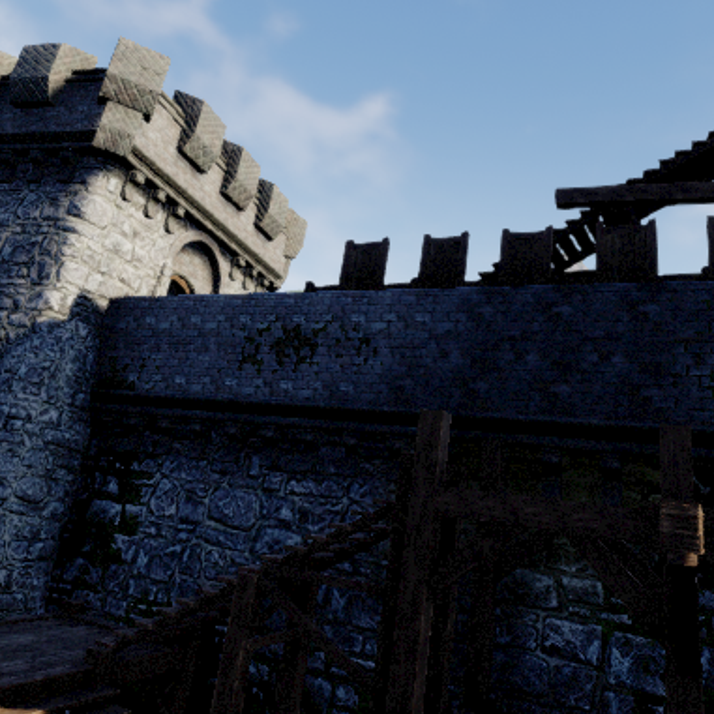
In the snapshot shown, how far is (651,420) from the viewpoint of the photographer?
9.71 m

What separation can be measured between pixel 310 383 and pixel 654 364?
22.3 feet

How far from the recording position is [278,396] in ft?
43.8

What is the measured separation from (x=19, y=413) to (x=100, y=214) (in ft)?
17.3

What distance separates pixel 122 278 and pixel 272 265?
7831mm

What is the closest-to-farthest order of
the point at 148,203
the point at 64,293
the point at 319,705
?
the point at 319,705 → the point at 64,293 → the point at 148,203

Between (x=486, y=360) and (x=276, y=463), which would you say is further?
(x=276, y=463)

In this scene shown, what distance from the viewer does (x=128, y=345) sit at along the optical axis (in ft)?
52.3

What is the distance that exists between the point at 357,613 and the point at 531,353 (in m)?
5.76

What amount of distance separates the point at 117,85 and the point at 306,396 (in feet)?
32.6

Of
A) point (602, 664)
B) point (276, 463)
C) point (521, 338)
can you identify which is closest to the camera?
point (602, 664)

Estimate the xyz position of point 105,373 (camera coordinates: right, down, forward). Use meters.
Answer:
(-6.25, 0.26, 16.02)

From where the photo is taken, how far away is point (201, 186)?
19187 millimetres

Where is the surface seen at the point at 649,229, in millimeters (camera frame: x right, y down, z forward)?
(5873, -2577, 11273)

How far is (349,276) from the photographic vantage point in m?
14.5

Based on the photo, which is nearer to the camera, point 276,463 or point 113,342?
point 276,463

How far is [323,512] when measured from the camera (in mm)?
12713

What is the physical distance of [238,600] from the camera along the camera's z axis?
917 cm

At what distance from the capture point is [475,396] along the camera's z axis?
1125 cm

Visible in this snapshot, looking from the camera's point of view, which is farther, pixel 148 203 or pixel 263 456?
pixel 148 203

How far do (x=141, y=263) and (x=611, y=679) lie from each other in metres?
15.1

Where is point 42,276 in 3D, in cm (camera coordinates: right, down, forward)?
(-777, -215, 1560)

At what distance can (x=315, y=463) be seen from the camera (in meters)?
13.0
